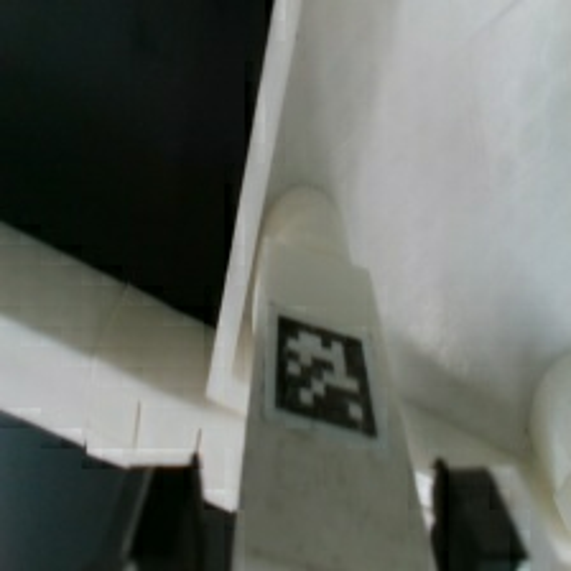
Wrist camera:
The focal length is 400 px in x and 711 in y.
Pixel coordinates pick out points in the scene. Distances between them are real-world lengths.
Query: How far from pixel <202, 386> is pixel <169, 340>?
Result: 1.6 centimeters
Query: What's the z-distance of pixel <556, 238> from the camera?
Result: 14.5 centimeters
Query: Estimate the real-world distance between pixel <457, 197> and pixel <289, 90>.
Result: 6.3 centimeters
Query: Estimate how far pixel <289, 284> lies from pixel <500, 251> in the physical scene.
Result: 8.7 centimeters
Query: Say the depth of pixel <289, 284>.
Result: 10.7 centimeters
Query: Checking: how far is pixel <500, 251> from my camera right now?
Result: 14.6 centimeters
Query: Quick one: depth of pixel <457, 197>?
Result: 14.1 centimeters
Query: Depth reading at pixel <289, 90>?
Result: 13.2 centimeters
